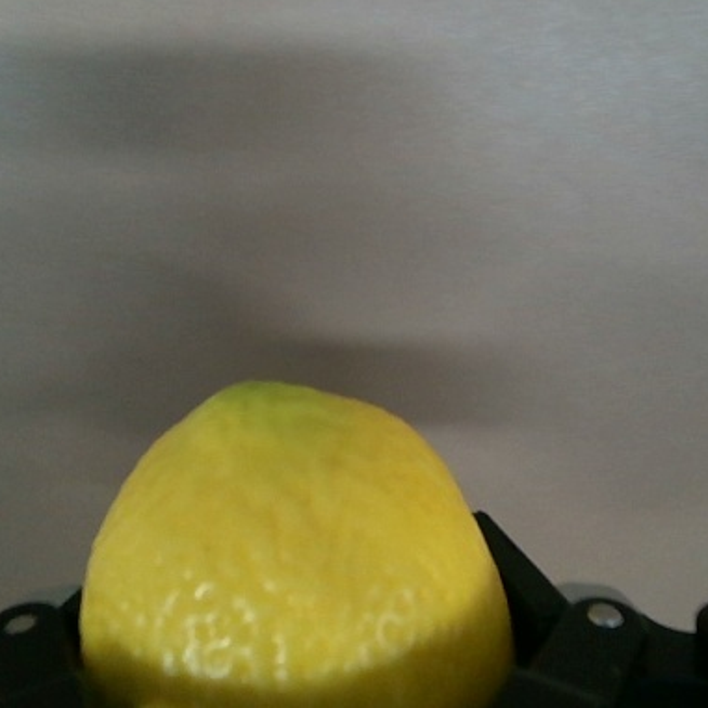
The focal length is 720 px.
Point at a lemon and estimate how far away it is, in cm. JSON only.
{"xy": [288, 558], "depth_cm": 9.3}
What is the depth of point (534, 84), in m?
0.206
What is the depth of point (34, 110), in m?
0.207
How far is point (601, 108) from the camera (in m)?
0.207
